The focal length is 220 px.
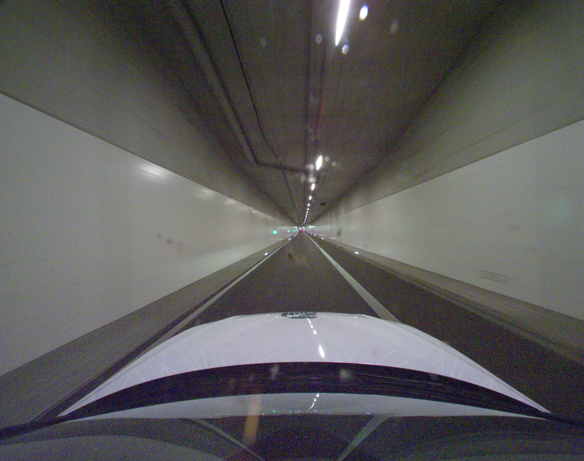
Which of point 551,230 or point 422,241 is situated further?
point 422,241

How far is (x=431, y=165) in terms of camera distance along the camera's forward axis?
23.2 ft

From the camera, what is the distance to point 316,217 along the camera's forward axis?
62.1 metres

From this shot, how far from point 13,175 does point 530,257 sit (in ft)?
25.7

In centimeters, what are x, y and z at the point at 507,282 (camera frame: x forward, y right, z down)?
(459, 444, 110)

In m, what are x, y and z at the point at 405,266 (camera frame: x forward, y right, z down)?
(8.64, 4.32, 1.44)

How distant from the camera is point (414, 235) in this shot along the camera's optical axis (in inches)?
325

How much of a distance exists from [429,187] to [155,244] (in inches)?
317

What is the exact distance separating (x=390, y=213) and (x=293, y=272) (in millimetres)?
5697

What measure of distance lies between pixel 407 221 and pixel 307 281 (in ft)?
16.4

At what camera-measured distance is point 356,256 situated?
495 inches

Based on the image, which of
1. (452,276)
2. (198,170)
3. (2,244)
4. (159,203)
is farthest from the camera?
(198,170)

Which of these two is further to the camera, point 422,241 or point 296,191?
point 296,191

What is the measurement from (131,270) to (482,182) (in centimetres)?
776

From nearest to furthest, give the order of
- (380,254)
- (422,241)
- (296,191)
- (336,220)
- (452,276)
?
(452,276) < (422,241) < (380,254) < (296,191) < (336,220)

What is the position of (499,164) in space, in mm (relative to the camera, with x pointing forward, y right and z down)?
(4660, 4330, -1358)

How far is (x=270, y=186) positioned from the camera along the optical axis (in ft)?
55.1

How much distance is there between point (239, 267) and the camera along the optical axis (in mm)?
8944

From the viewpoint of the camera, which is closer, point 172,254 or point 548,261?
point 548,261

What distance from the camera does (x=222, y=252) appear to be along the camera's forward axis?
890cm

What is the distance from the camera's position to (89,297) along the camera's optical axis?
3.29 meters

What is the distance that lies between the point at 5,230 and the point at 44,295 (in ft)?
2.89

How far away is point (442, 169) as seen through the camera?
255 inches
